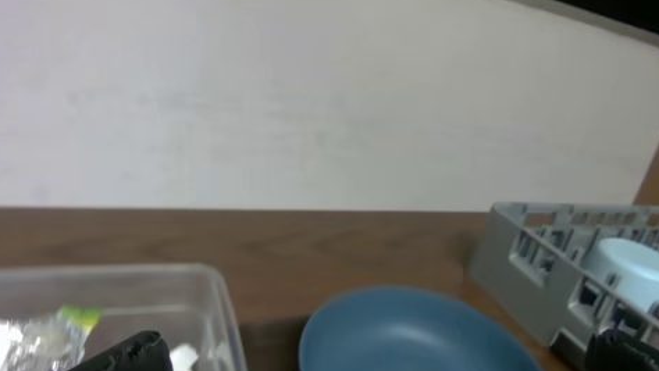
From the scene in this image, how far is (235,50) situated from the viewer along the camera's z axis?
55.9 centimetres

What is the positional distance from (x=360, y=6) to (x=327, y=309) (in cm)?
39.4

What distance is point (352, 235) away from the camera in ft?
2.07

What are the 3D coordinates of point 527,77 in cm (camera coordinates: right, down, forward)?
(32.8, -18.0, 72.0)

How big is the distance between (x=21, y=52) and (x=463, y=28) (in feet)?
1.77

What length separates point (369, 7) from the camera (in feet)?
1.94

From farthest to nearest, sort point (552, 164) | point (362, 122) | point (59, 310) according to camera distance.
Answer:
point (552, 164) > point (362, 122) > point (59, 310)

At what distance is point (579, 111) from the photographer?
0.79 metres

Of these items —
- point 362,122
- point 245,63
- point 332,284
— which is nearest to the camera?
point 332,284

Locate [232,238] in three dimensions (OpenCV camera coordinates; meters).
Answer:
(-0.117, 0.066, 0.572)

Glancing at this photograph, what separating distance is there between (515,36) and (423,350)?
1.680ft

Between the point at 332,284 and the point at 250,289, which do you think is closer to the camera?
the point at 250,289

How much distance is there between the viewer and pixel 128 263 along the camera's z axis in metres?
0.49

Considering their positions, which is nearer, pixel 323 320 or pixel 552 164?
pixel 323 320

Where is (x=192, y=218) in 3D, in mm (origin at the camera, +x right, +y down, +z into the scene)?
(-173, 43, 599)

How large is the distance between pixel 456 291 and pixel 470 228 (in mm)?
210

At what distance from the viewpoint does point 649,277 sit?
460 mm

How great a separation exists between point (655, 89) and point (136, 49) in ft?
3.01

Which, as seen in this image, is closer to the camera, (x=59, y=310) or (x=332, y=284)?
(x=59, y=310)

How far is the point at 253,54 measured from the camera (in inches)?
22.36

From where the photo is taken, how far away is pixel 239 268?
1.682 feet

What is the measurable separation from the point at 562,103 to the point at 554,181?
0.511 feet

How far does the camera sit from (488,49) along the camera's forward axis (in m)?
0.68
